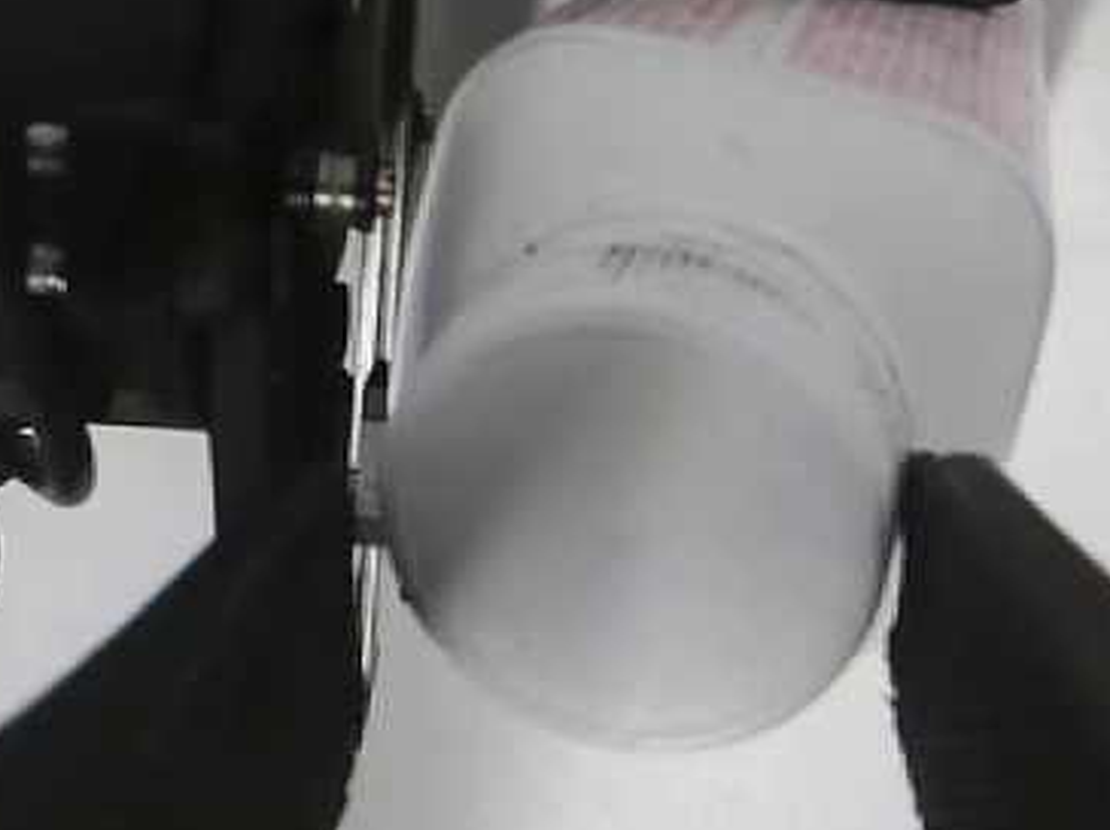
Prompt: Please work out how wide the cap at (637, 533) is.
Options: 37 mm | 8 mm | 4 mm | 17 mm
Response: 37 mm

